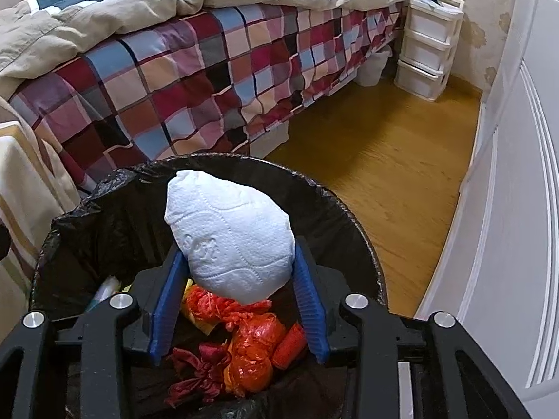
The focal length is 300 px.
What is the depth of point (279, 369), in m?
0.210
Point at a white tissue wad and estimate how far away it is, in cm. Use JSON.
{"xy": [233, 235], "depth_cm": 10.1}
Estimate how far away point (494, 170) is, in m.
0.555
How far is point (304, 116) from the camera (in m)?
1.280
